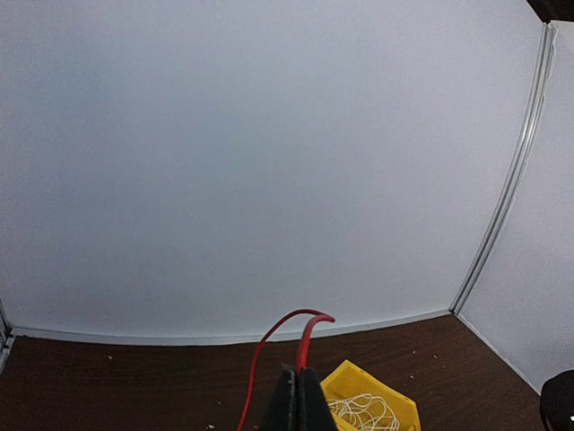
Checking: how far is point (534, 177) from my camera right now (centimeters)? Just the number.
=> 64.4
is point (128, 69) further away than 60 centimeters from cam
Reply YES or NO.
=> NO
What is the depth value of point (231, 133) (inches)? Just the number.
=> 16.6
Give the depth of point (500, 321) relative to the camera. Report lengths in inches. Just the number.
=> 28.1
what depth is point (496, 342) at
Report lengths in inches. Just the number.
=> 27.5
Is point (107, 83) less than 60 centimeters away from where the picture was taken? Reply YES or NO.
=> YES
